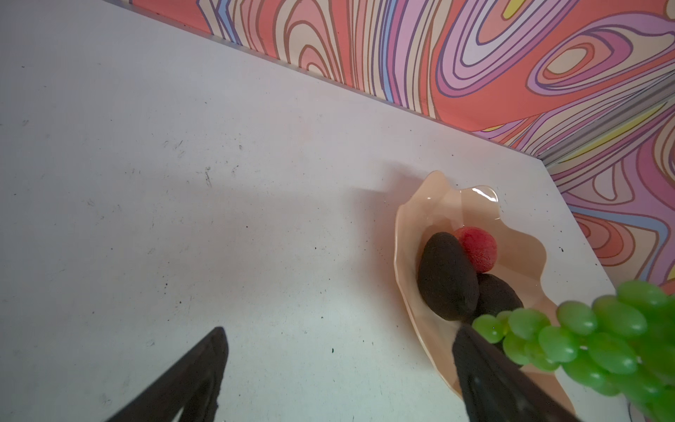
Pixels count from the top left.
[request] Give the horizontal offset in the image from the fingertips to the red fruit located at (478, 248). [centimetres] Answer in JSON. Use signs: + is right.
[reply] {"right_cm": 16.9}
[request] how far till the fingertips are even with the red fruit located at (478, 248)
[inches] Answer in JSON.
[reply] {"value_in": 6.6}
